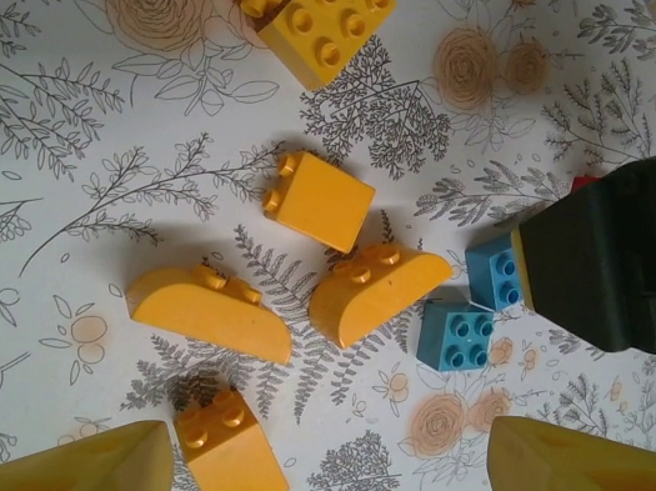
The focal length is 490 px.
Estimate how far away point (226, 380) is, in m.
0.22
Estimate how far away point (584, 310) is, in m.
0.17
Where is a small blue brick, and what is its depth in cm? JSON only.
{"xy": [457, 329], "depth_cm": 24.2}
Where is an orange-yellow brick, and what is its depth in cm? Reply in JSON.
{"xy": [321, 29], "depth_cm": 18.8}
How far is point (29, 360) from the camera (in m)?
0.18
